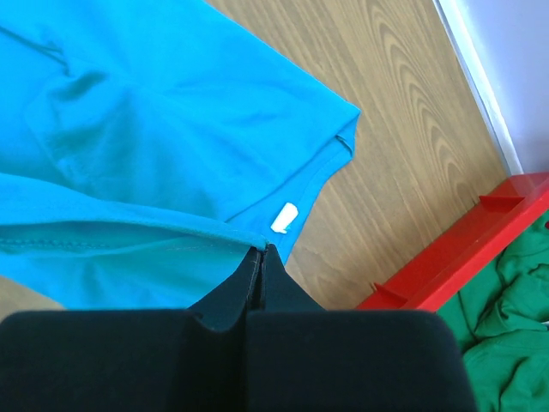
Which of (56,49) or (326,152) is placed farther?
(326,152)

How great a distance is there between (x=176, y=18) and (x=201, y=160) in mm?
107

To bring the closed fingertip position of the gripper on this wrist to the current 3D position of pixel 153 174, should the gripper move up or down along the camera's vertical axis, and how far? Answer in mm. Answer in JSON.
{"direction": "up", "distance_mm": 45}

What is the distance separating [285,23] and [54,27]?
0.557 ft

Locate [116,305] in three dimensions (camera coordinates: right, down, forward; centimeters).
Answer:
(-11.9, 7.2, 24.7)

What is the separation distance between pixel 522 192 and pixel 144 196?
0.332 metres

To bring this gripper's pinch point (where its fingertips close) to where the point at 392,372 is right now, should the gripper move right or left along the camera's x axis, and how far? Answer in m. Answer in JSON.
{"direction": "right", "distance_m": 0.016}

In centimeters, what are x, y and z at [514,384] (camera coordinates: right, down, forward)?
(23.7, 17.6, 33.3)

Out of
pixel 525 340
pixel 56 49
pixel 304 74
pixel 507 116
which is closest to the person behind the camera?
pixel 56 49

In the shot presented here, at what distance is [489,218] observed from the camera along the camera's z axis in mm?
307

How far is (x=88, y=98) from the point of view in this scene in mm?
237

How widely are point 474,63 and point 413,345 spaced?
392 mm

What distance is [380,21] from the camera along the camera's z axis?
30.4 centimetres

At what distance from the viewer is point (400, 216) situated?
1.062 ft

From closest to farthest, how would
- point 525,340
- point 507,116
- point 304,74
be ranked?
point 304,74 → point 525,340 → point 507,116

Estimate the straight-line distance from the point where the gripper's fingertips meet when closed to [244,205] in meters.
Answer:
0.133

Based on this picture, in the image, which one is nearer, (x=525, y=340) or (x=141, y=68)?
(x=141, y=68)

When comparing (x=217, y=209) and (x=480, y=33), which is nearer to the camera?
(x=217, y=209)

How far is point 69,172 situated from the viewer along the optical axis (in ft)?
0.776

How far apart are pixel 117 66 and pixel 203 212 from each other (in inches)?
4.86

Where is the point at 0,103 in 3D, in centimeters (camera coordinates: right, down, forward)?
(-18.6, -7.0, 22.4)

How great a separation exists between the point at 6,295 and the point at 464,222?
1.278ft

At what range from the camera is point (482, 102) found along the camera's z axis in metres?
0.343

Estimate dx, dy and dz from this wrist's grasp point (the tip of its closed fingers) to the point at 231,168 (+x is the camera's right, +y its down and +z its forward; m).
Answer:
(-0.031, -0.051, 0.124)

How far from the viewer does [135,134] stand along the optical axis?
0.813 ft

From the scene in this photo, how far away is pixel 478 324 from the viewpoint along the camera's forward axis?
0.331 m

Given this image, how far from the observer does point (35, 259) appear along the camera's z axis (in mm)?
234
